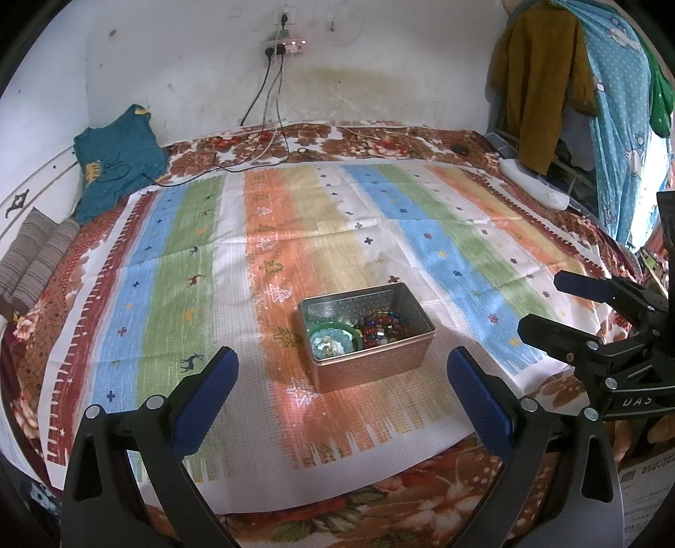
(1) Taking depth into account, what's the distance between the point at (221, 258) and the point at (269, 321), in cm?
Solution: Approx. 17.1 cm.
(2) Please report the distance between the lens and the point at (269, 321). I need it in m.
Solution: Approx. 0.336 m.
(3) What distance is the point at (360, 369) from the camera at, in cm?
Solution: Approx. 25.9 cm.
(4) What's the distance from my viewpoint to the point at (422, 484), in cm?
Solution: Approx. 17.2 cm.
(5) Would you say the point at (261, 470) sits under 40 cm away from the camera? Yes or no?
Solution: Yes.
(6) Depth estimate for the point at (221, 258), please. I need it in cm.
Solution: Approx. 42.3 cm.
